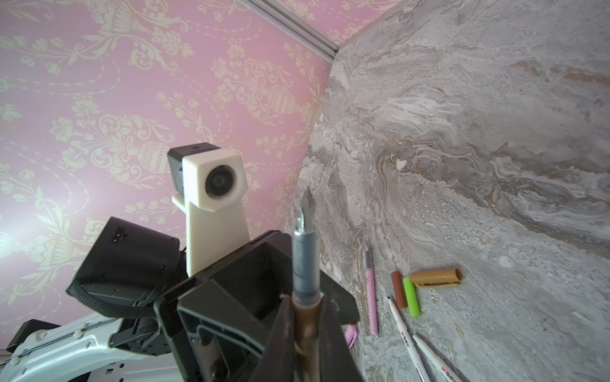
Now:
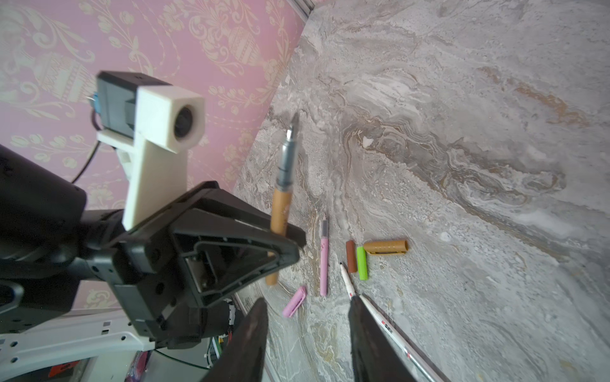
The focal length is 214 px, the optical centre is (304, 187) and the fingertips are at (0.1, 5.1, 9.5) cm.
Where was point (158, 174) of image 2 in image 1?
[209, 230]
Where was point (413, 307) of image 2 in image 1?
[479, 352]
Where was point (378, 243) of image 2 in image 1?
[426, 272]
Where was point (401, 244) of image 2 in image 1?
[452, 274]
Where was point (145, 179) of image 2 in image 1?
[195, 236]
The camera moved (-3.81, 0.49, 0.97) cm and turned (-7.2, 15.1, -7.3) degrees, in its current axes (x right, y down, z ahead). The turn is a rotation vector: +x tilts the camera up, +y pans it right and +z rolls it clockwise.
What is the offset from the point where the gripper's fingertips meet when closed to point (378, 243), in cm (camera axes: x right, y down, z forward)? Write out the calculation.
In image 1: (426, 272)
Lens distortion: small
Without the rotation = (426, 272) rotated by (7.2, -15.1, 7.3) degrees = (348, 245)
Disparity in x = 348 − 378 = -30 px
Pixels from centre = 348 − 304 = 44 px
Depth = (focal length × move right − pixels from centre × move ahead) ÷ disparity = (214 × (-3.81) − 44 × 0.97) ÷ (-30) = (-815.34 − 42.68) ÷ (-30) = -858.02 ÷ (-30) = 28.6 cm
Right of the camera ≈ 9.8 cm
Down from the camera ≈ 6.9 cm
From the fingertips = (right, down, depth) − fingertips = (9.8, 6.9, 28.6) − (0.1, 5.1, 9.5) = (9.7, 1.8, 19.1) cm
Between the fingers? no
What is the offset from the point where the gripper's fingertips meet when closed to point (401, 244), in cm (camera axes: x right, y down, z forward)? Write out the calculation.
In image 1: (452, 274)
Lens distortion: small
Without the rotation = (452, 274) rotated by (7.2, -15.1, 7.3) degrees = (368, 247)
Disparity in x = 368 − 401 = -33 px
Pixels from centre = 368 − 304 = 64 px
Depth = (focal length × move right − pixels from centre × move ahead) ÷ disparity = (214 × (-3.81) − 64 × 0.97) ÷ (-33) = (-815.34 − 62.08) ÷ (-33) = -877.42 ÷ (-33) = 26.6 cm
Right of the camera ≈ 12.0 cm
Down from the camera ≈ 6.7 cm
From the fingertips = (right, down, depth) − fingertips = (12.0, 6.7, 26.6) − (0.1, 5.1, 9.5) = (11.9, 1.6, 17.1) cm
Between the fingers? no
